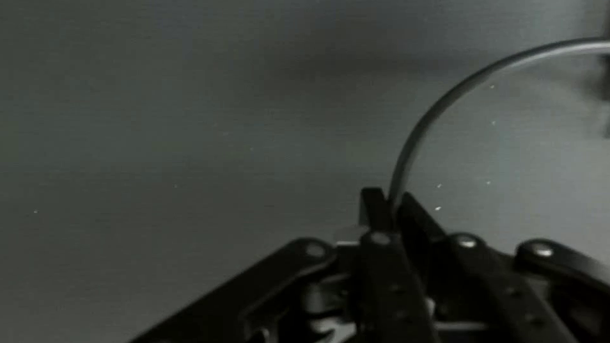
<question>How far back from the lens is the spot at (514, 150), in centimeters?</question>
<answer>23.3 cm.</answer>
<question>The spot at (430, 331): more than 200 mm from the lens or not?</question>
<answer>No.</answer>
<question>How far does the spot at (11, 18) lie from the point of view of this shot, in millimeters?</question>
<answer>242 mm.</answer>
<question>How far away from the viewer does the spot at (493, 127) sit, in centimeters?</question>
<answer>22.9 cm.</answer>
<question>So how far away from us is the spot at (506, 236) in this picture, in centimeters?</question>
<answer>25.4 cm.</answer>
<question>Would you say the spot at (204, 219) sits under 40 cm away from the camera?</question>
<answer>Yes.</answer>
